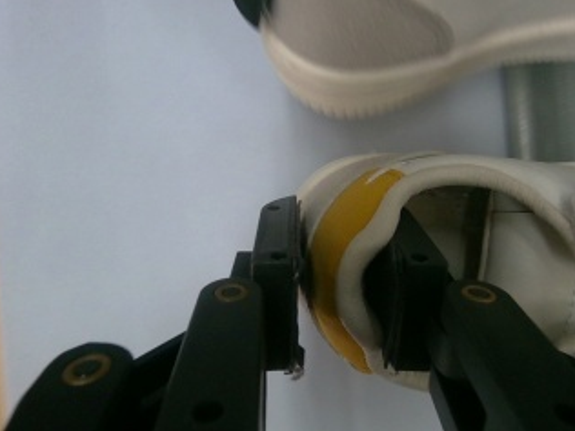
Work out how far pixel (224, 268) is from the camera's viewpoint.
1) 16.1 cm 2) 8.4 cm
1
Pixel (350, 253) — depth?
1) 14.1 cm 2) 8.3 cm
2
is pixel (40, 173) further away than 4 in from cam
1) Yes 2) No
1
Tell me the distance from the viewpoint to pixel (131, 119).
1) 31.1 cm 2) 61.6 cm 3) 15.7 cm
3
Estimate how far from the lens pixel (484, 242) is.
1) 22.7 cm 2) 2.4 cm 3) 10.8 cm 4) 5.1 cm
3
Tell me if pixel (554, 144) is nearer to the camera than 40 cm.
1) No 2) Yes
2
